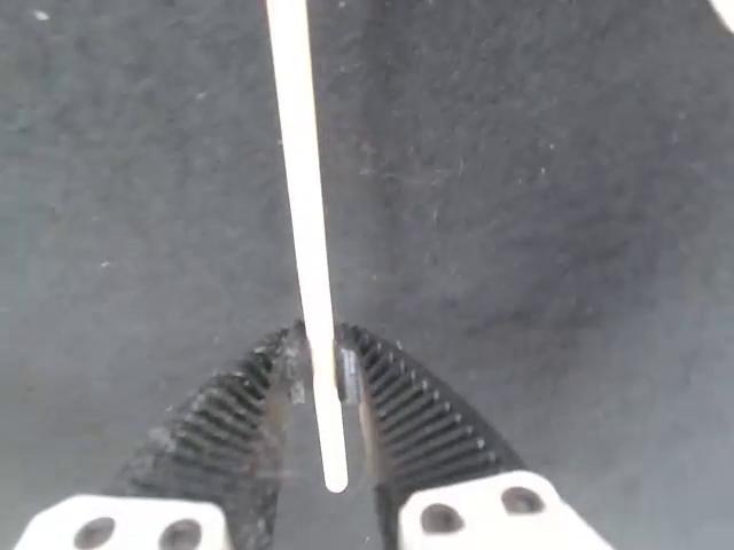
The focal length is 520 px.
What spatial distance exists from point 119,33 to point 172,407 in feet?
0.362

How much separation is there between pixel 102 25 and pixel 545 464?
0.668 ft

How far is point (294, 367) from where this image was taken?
0.119m

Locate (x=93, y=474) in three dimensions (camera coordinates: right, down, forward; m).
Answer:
(-0.091, 0.071, 0.178)

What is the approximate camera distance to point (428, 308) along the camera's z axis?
0.538 ft

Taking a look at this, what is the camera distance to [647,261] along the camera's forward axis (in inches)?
6.51

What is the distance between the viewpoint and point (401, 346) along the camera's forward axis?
0.170 m

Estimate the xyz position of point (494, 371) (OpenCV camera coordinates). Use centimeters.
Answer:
(4.6, 3.6, 17.9)

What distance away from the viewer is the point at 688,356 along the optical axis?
0.186 meters

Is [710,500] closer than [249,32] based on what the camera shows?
No

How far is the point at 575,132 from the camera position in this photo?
0.467 feet

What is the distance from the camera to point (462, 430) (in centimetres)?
9.4

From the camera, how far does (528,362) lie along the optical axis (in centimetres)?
17.9

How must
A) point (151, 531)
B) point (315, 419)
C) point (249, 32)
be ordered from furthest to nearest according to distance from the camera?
point (315, 419)
point (249, 32)
point (151, 531)

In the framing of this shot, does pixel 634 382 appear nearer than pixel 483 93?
No

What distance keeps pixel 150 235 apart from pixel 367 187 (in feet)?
0.197

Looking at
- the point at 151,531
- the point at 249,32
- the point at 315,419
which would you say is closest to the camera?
the point at 151,531

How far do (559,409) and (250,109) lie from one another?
0.487 feet

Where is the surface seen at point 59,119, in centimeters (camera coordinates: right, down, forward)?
(-7.2, -3.5, 12.5)

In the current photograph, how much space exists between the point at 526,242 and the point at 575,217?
0.016 m

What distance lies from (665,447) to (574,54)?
0.160 m

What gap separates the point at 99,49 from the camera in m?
0.119

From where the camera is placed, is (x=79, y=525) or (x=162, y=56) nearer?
(x=79, y=525)
